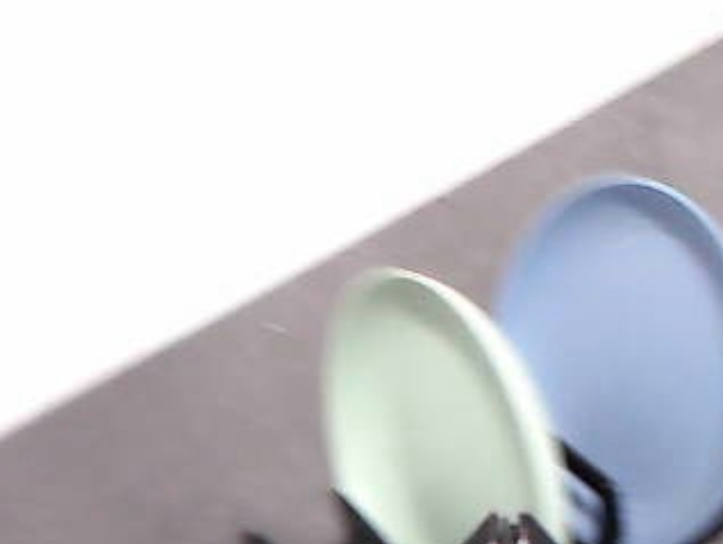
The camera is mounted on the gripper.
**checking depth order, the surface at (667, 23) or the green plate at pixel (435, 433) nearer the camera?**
green plate at pixel (435, 433)

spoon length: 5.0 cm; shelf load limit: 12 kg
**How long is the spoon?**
5.0 cm

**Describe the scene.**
Two round, plate-like dishes, one pale green and one blue, stand tilted on their edges, with the green one partly in front of the blue one. Black parts show around their lower edges at the bottom of the photo. Behind them is a grey-brown surface, with a bright white area beyond its diagonal edge.

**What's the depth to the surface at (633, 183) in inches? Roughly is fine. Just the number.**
21

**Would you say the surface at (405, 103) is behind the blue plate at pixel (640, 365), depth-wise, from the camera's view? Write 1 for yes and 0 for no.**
1

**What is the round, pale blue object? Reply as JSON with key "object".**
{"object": "plate"}

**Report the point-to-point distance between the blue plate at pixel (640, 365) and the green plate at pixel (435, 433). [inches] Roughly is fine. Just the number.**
5

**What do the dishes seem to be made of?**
Possibly plastic or glazed ceramic

